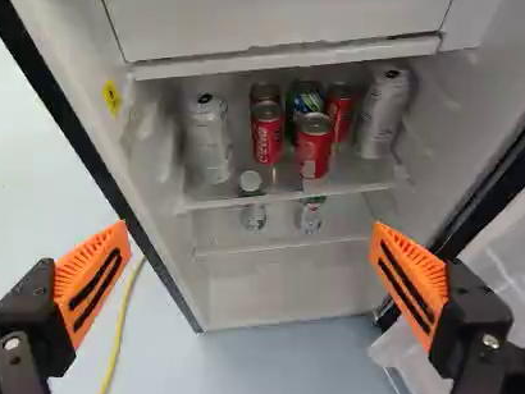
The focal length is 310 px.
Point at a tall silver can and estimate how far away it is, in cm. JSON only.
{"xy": [387, 97], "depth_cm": 45.3}
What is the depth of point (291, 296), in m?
0.767
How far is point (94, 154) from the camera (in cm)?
29.5
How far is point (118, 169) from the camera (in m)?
0.315
